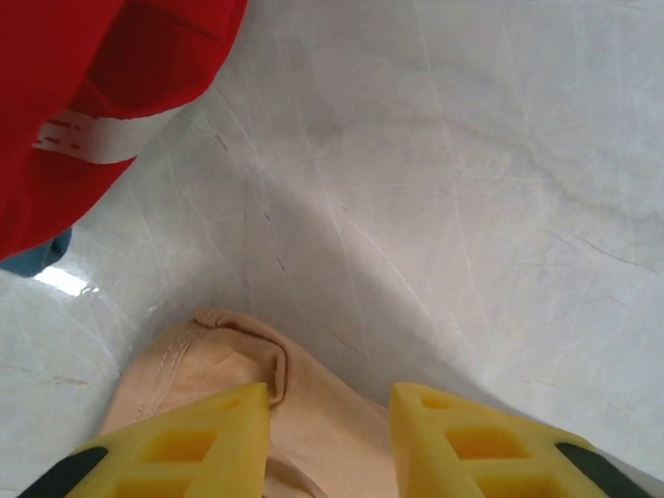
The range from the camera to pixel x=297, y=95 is 107 mm.
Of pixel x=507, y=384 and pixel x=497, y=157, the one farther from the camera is pixel x=507, y=384.
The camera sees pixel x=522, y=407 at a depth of 164 mm.
